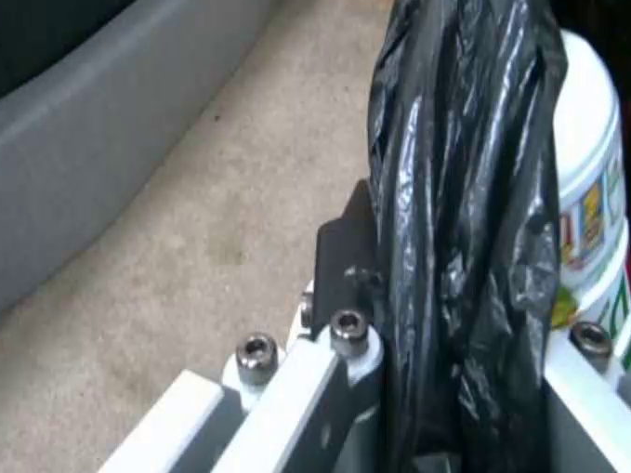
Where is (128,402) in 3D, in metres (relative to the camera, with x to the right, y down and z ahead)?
(-0.192, 0.128, 0.474)

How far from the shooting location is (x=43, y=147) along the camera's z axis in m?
0.52

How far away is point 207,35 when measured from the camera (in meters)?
0.75

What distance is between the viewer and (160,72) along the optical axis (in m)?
0.66

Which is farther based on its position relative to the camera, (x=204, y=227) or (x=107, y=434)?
(x=204, y=227)

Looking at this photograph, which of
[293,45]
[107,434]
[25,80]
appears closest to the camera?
[107,434]

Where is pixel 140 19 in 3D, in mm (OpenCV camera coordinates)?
(-238, -222, 614)

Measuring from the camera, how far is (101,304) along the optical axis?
1.828ft

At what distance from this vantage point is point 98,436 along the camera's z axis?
1.487 ft

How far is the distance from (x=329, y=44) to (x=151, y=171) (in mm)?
402

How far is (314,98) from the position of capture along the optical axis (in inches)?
31.31

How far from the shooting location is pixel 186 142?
2.447 ft

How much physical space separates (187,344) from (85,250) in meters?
0.20

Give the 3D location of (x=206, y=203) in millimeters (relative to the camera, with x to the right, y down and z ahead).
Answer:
(-158, -36, 664)

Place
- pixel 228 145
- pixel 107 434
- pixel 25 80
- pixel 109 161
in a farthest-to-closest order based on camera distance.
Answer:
1. pixel 228 145
2. pixel 109 161
3. pixel 25 80
4. pixel 107 434

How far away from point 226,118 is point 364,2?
40.8 centimetres

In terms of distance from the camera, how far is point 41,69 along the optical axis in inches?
20.85

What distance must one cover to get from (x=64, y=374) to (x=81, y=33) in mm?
308

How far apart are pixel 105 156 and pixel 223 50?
289 mm

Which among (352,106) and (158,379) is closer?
(158,379)

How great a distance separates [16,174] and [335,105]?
471mm

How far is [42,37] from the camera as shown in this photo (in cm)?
51.9
